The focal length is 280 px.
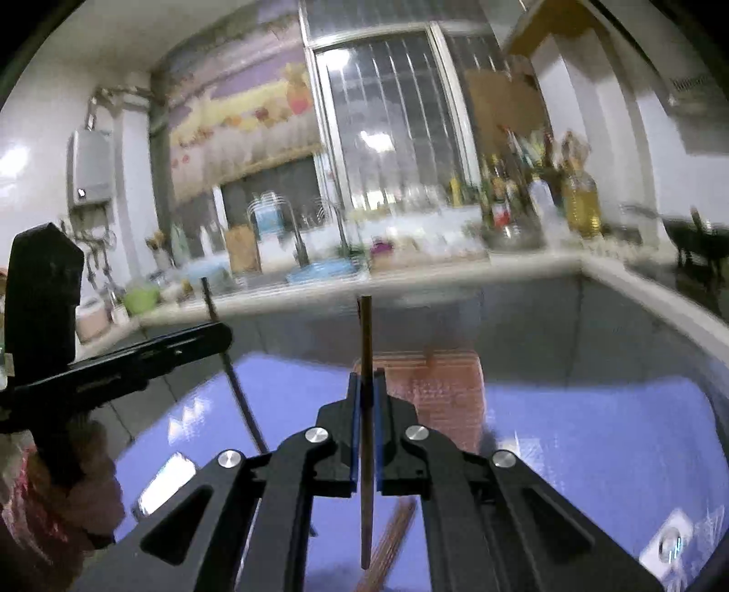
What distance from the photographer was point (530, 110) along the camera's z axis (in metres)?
1.009

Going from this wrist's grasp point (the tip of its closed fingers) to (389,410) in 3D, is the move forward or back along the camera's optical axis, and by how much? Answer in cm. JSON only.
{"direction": "back", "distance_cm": 3.5}

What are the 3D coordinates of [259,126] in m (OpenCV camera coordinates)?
(-0.594, -1.020, 1.218)

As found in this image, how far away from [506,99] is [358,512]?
1723 millimetres

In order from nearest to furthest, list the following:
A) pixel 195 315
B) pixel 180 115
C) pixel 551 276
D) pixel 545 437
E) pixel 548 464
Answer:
1. pixel 548 464
2. pixel 545 437
3. pixel 551 276
4. pixel 195 315
5. pixel 180 115

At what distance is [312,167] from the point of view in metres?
1.321

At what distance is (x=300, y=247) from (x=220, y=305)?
0.448 meters

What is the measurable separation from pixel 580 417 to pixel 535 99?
1.582 meters

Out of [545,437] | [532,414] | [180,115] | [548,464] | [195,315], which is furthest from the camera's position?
[180,115]

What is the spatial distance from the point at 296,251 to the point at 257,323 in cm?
42.0

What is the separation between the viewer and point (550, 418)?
0.343 meters

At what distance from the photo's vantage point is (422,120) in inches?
50.44

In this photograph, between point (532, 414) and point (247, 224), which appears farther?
point (247, 224)

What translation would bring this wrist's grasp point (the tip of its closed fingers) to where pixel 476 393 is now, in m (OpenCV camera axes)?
(0.128, 0.061, 0.173)

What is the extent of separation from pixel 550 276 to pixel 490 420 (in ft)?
1.989

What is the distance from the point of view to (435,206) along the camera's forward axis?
1253 mm

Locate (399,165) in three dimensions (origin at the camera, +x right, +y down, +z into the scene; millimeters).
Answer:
(177, -797, 1373)

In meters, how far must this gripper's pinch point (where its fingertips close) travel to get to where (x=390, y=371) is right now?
0.253

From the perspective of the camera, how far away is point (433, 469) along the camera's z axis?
0.065 metres

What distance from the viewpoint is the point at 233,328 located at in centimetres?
97.0

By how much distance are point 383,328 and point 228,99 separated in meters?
1.603

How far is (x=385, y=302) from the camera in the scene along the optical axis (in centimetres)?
84.9

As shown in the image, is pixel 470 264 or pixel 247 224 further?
pixel 247 224

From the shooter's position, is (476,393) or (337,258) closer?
(476,393)

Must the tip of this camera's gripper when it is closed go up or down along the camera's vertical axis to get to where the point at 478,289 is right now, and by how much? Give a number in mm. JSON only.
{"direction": "up", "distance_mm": 103}

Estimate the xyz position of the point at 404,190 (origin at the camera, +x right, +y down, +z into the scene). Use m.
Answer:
(0.201, -0.648, 1.397)

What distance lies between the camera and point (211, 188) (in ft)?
4.506
